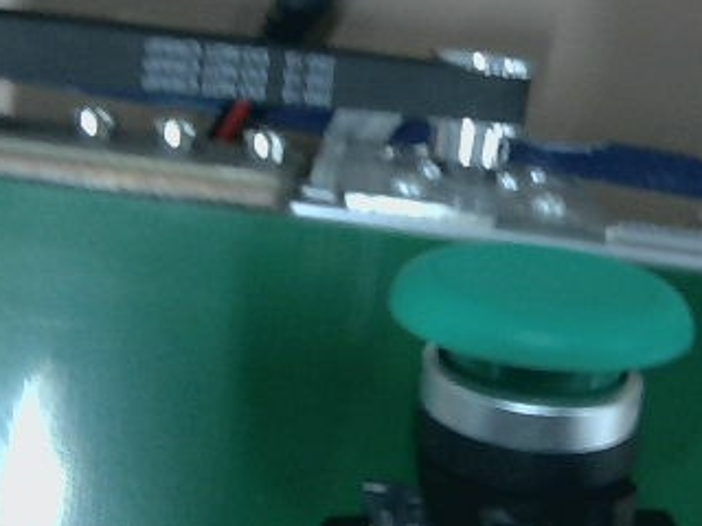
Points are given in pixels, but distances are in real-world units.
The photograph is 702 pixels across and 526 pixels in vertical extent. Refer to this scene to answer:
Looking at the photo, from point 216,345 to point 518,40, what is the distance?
104 millimetres

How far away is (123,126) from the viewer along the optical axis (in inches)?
7.62

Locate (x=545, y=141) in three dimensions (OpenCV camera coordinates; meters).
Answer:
(0.045, -0.028, 0.234)

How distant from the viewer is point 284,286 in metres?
0.171

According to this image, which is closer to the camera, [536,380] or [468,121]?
[536,380]

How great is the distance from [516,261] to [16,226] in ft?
0.267

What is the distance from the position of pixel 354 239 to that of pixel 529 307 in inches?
1.62

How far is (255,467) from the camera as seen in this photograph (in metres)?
0.180

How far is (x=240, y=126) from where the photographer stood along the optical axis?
0.216 metres

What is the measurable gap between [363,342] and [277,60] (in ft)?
0.170

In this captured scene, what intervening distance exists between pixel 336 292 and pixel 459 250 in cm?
2.8

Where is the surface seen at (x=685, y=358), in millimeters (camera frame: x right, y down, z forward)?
(58, 17, 174)

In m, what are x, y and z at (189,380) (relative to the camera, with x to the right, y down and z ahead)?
(-0.027, 0.020, 0.176)

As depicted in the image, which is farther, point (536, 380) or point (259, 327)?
point (259, 327)

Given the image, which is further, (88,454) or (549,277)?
(88,454)

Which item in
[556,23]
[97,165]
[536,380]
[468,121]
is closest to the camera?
[536,380]

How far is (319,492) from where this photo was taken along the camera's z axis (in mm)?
181

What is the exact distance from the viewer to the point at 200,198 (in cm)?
16.7

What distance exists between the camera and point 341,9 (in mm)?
227

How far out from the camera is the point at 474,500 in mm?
137

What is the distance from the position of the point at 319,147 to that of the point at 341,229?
4.4cm

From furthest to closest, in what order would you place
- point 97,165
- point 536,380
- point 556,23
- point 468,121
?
point 556,23 → point 468,121 → point 97,165 → point 536,380

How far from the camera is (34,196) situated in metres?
0.168
